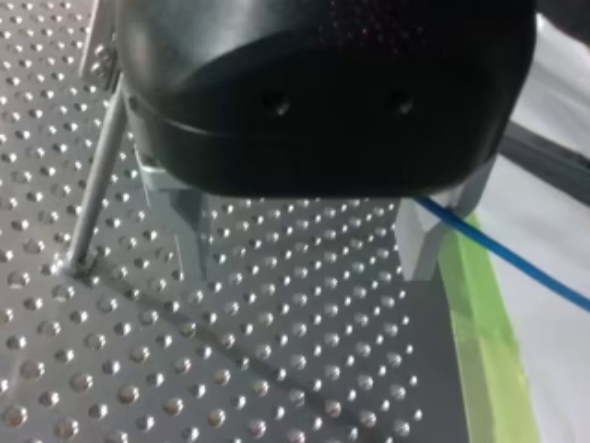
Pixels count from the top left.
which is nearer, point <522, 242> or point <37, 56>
Point <37, 56>
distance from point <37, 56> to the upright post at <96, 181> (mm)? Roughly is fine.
~168mm
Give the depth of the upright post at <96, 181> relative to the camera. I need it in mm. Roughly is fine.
~227mm
